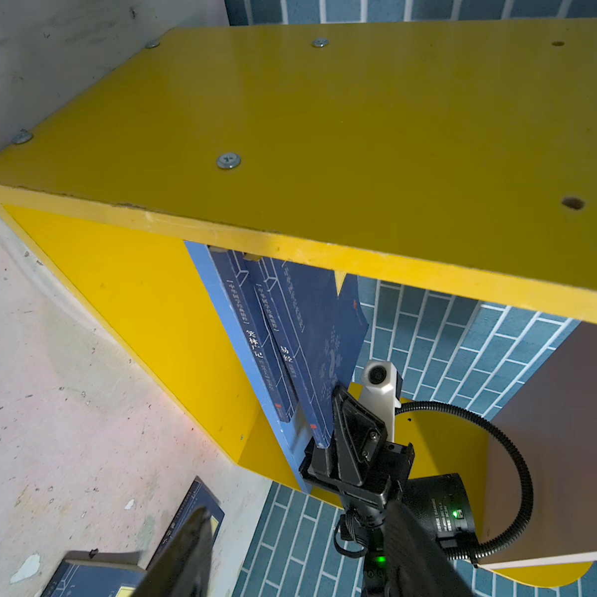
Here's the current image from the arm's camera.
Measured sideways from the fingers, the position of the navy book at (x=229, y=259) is 30 mm to the left.
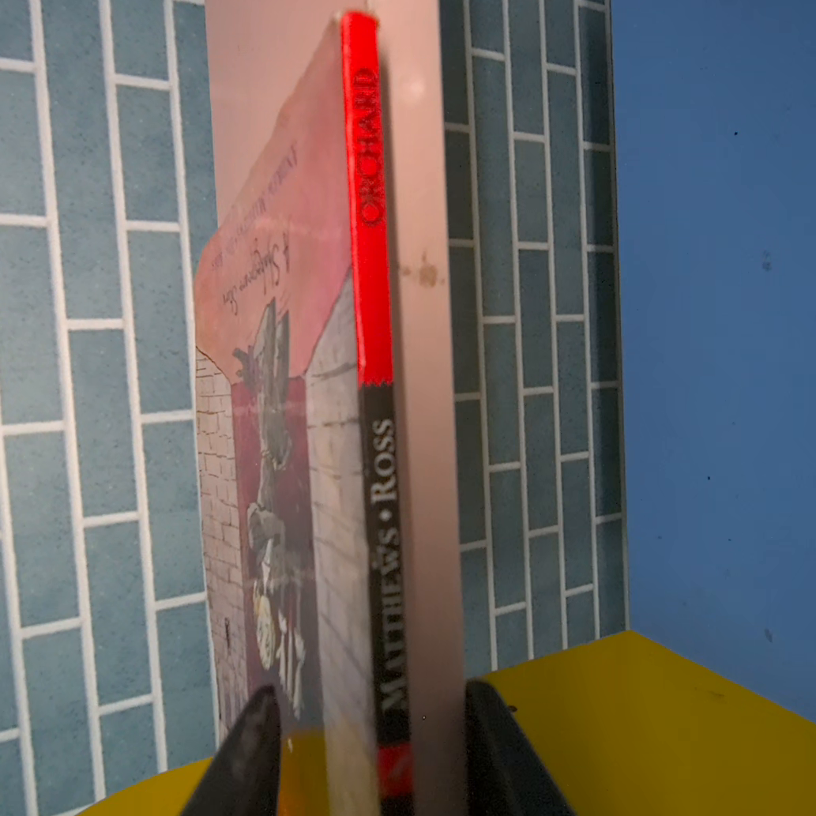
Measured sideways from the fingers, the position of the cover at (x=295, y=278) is 13 mm to the left.
